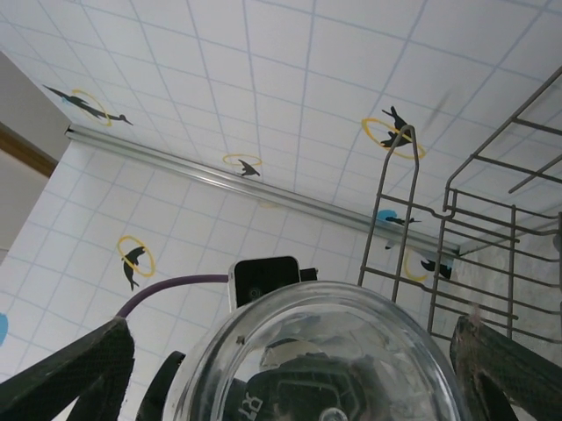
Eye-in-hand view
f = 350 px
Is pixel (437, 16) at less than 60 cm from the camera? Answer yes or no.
yes
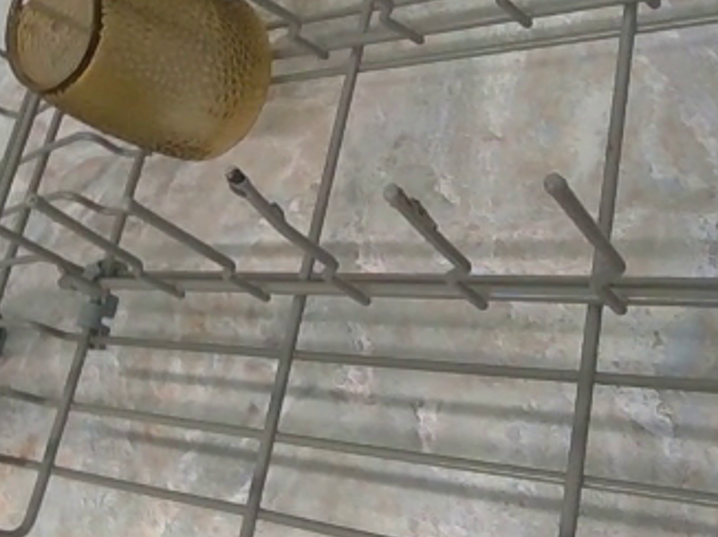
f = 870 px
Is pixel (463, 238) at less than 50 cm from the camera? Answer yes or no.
yes
